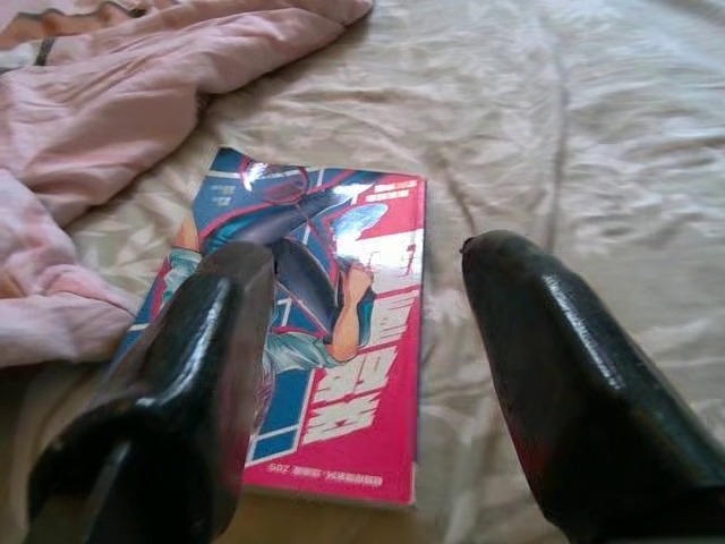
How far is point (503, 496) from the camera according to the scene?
0.636ft

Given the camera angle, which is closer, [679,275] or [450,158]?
[679,275]

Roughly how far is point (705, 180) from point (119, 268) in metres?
0.390

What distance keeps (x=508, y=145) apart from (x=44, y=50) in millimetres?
402

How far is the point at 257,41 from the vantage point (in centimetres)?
38.7

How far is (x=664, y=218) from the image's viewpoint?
0.292 meters

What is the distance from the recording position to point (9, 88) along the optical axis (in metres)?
0.347

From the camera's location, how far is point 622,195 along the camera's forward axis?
30.7cm

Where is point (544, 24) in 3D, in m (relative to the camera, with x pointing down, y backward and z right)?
(-0.262, -0.485, 0.198)

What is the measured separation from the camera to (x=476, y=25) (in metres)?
0.488

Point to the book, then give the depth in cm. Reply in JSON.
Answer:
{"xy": [312, 329], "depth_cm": 23.1}

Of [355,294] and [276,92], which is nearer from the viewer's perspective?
[355,294]

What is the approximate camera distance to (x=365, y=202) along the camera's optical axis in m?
0.292

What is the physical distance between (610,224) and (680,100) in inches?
7.17

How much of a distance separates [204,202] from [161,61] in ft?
0.479

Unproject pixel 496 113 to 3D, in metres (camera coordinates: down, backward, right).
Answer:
(-0.128, -0.375, 0.113)

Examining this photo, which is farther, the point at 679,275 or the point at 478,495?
the point at 679,275

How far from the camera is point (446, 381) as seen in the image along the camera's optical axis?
0.223 m
